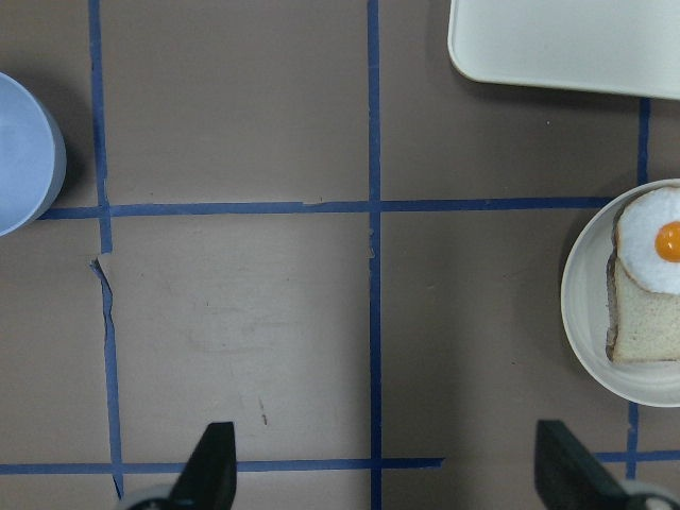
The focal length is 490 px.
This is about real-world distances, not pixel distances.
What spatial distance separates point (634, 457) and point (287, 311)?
357 mm

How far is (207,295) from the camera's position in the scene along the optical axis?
44.9 cm

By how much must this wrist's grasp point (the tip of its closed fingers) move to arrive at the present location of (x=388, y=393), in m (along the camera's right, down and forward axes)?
(0.029, 0.071, 0.297)

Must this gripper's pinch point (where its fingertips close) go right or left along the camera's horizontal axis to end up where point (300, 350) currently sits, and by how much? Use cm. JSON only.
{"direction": "left", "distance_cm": 5.3}

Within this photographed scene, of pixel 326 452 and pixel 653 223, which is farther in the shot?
pixel 326 452

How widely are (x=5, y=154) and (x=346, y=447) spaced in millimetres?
406

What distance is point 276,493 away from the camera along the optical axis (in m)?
0.464

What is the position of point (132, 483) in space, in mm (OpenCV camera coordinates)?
(-200, 217, 462)

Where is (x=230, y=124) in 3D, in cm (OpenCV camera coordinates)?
(-10.2, -11.5, 43.7)

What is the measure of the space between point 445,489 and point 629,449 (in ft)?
0.584

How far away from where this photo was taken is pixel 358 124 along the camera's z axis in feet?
1.437

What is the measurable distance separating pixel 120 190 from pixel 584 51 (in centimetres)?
43.0

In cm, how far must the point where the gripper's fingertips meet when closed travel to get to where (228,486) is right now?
5.0

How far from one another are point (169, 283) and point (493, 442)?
1.101 feet

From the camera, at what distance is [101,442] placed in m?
0.459

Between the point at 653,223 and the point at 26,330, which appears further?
the point at 26,330

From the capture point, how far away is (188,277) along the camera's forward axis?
447 mm

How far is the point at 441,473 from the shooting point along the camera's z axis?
1.522ft

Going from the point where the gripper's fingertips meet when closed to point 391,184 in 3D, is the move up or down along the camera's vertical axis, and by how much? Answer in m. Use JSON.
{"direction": "up", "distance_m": 0.121}

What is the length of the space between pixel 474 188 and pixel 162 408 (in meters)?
0.352

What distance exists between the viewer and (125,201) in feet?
1.449

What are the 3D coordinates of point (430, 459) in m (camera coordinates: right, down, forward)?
(0.081, 0.194, 0.463)

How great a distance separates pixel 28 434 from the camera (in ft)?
1.501

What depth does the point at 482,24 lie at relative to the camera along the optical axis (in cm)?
42.9
